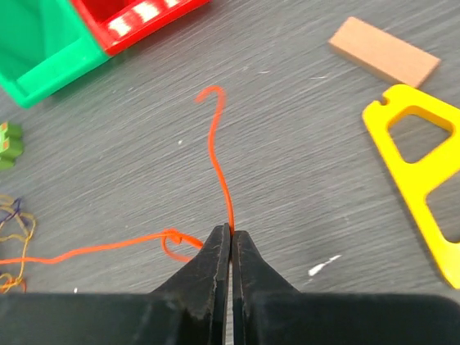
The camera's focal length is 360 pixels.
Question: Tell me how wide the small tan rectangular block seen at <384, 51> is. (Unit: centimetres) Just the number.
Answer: 2.9

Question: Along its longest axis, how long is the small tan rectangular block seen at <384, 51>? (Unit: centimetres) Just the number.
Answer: 7.6

